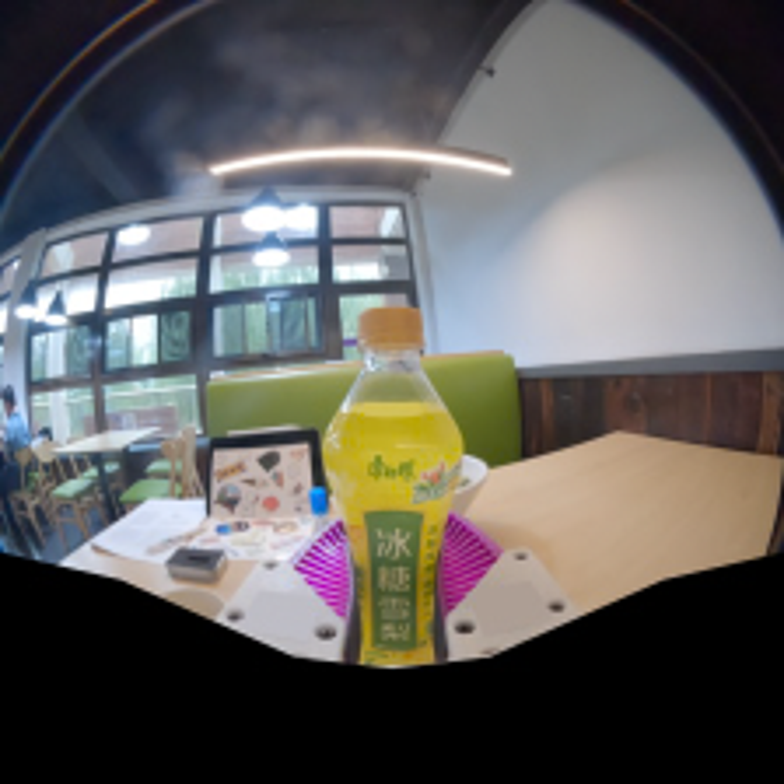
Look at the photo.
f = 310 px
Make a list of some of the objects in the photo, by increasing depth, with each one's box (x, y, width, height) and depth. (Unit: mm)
small grey box: [164, 546, 64, 35], 282 mm
white bowl: [452, 455, 38, 59], 356 mm
blue bottle cap: [308, 486, 21, 28], 421 mm
linear ceiling light: [210, 147, 301, 28], 895 mm
green bench seat: [206, 354, 316, 112], 1268 mm

